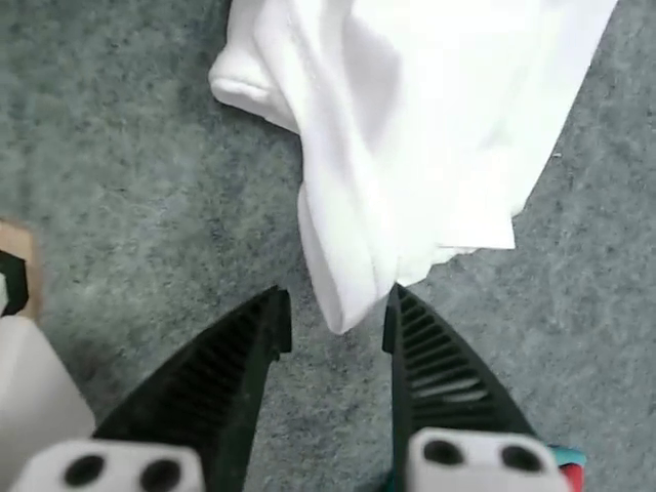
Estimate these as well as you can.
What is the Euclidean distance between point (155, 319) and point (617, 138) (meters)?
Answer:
Estimated: 0.206 metres.
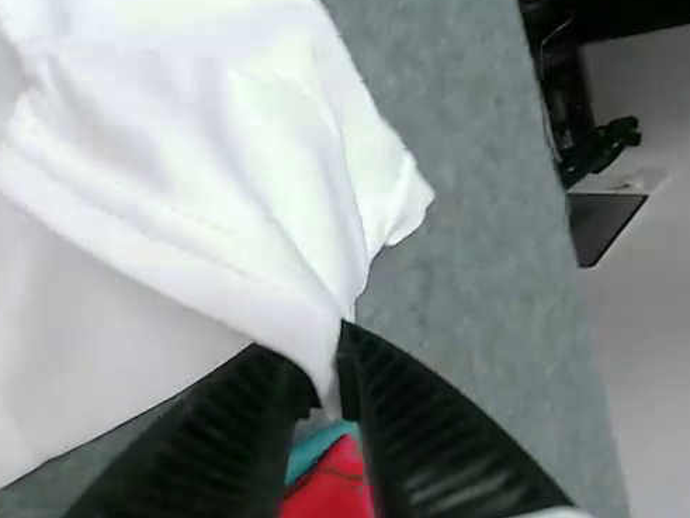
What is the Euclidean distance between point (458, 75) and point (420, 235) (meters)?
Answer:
Estimated: 0.098 metres.
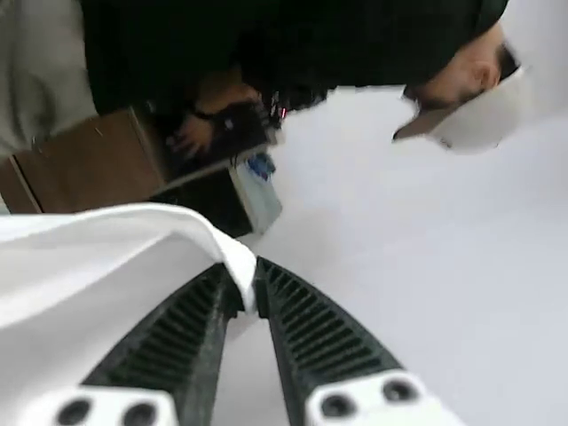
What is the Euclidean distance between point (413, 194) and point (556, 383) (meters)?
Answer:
Estimated: 0.642 metres.
